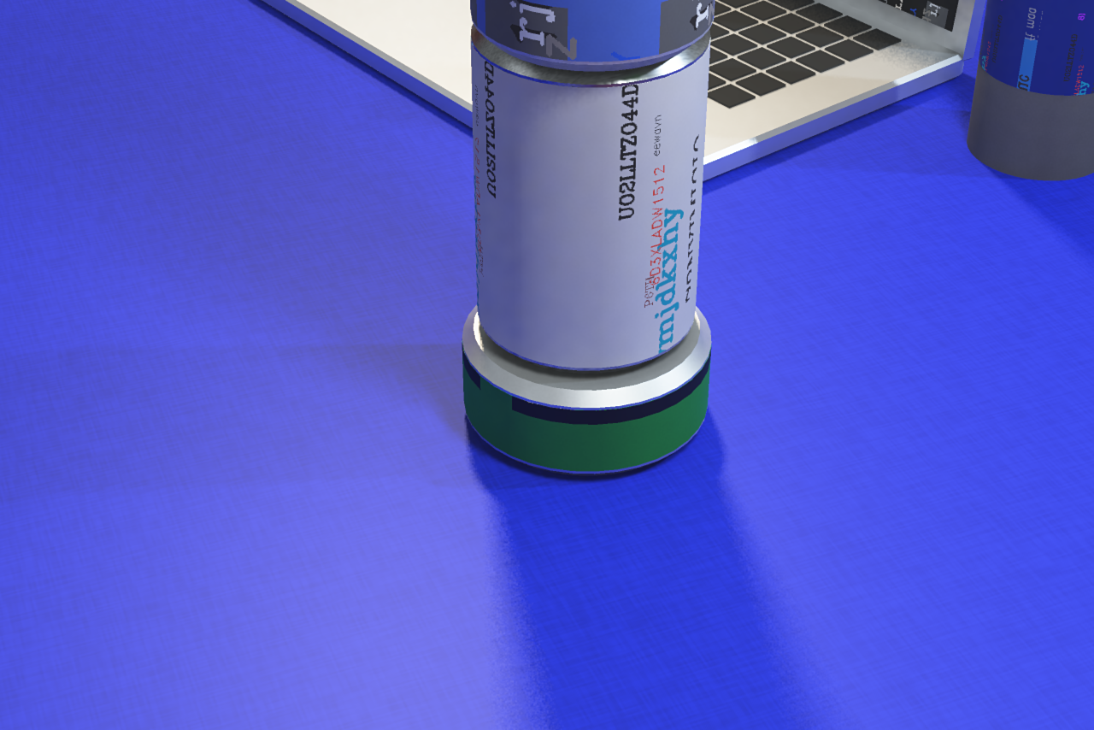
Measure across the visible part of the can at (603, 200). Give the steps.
True span ≈ 7.2 cm
Edge pixels: (474, 196), (700, 203)
Apparent span = √((700 - 474)² + (203 - 196)²) = 226 px
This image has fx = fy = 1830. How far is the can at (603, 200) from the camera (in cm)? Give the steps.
Depth = focal length · true span / apparent span = 1830 · 7.2 / 226 = 58.3 cm
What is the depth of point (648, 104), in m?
0.54
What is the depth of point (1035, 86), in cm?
75.6
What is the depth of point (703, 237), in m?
0.74
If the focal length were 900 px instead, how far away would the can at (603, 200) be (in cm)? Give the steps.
Depth = focal length · true span / apparent span = 900 · 7.2 / 226 = 28.7 cm
